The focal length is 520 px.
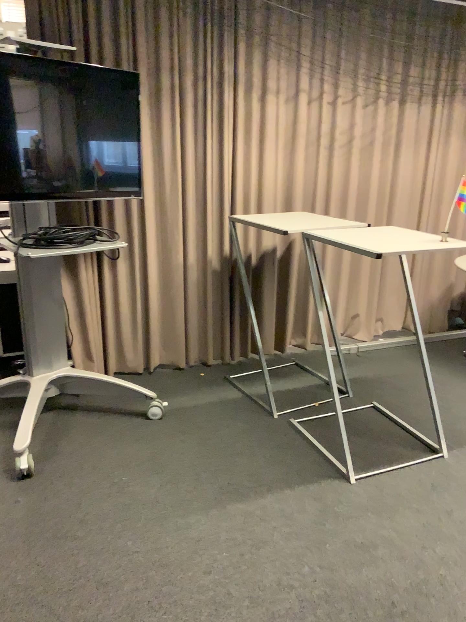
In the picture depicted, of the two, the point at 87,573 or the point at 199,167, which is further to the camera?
the point at 199,167

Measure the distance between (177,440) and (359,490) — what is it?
967mm

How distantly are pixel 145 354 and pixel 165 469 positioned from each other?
3.70 ft

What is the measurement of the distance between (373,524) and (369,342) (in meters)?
2.20

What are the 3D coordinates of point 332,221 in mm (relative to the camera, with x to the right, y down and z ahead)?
(520, -429, 2674)

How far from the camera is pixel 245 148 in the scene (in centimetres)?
336

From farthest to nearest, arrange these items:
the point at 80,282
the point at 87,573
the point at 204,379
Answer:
the point at 204,379
the point at 80,282
the point at 87,573

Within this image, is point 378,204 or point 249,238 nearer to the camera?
point 249,238

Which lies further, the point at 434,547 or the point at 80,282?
the point at 80,282

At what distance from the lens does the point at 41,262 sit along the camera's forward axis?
8.76ft

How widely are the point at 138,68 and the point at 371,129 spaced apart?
1.68 m

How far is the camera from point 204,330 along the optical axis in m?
3.61

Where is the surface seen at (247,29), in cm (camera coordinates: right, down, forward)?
(9, -167, 315)

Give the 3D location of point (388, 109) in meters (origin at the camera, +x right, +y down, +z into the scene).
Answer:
(1.11, -1.38, 3.67)

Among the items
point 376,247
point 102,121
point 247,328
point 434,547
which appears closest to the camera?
point 434,547

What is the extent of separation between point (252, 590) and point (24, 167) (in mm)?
2057

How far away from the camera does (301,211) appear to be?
354 cm

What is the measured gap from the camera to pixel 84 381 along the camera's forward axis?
9.81ft

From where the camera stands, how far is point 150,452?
264 centimetres

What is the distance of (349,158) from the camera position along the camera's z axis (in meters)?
3.66

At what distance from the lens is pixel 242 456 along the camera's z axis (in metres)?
2.61

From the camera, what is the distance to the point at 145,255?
3.30 meters

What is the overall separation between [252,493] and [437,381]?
1761mm
